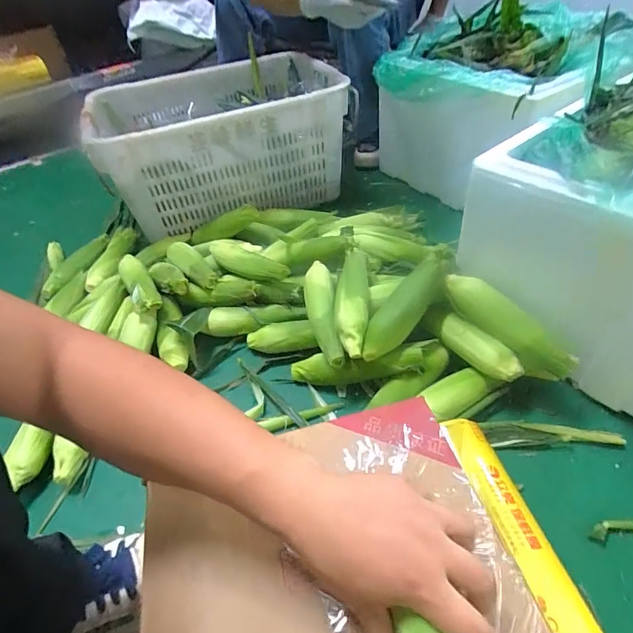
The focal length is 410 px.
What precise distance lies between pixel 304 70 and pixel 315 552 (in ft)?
4.465

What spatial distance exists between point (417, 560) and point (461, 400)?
0.382m

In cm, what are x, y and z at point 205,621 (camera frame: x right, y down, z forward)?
(-8.8, 24.0, 31.9)

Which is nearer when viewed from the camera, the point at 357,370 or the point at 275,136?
the point at 357,370

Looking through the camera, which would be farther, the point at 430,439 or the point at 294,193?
the point at 294,193

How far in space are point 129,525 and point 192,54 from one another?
1658mm

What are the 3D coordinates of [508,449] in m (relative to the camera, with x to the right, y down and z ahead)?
(0.281, 0.194, 0.593)

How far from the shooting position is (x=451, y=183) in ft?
4.210

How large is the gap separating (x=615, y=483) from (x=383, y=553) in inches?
18.17

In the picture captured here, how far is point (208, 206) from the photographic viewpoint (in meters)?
1.002

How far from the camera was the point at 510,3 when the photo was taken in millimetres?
914

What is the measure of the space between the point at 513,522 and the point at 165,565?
36.1 cm

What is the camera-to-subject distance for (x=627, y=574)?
0.480 m

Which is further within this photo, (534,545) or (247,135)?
(247,135)

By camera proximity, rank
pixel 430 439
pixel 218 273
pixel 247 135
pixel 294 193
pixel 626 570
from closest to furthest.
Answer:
pixel 430 439, pixel 626 570, pixel 218 273, pixel 247 135, pixel 294 193

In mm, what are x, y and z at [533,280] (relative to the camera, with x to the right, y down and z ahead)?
(408, -67, 761)

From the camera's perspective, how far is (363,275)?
29.15 inches

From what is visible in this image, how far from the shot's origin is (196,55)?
158.2 cm

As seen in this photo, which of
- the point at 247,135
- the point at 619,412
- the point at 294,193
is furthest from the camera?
the point at 294,193

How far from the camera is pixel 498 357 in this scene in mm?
602

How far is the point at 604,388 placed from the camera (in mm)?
602

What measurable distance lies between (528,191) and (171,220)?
0.781 meters

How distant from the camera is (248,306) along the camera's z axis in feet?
2.573
